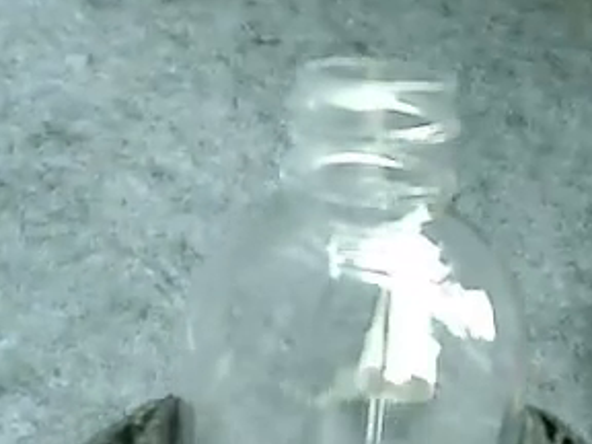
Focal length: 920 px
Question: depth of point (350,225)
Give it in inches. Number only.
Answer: 4.4

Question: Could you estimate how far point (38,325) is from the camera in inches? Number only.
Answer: 9.7

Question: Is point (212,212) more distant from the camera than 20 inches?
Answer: no

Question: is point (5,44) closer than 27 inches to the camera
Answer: yes

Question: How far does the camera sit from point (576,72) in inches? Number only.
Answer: 13.3

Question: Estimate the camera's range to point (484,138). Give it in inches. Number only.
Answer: 12.3

